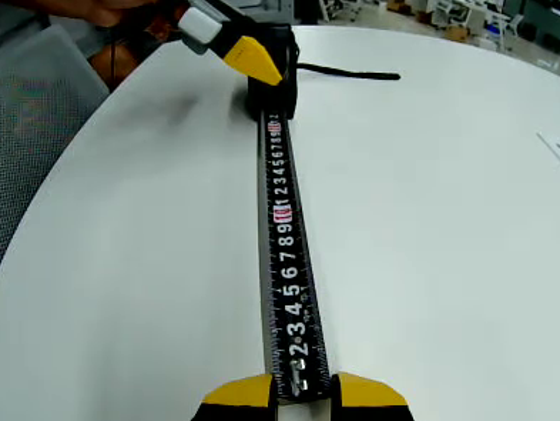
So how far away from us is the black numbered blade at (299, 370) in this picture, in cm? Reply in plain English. The z-distance from the camera to the black numbered blade at (299, 370) is 11.3 cm.
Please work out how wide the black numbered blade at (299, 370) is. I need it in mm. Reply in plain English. The width of the black numbered blade at (299, 370) is 24 mm.
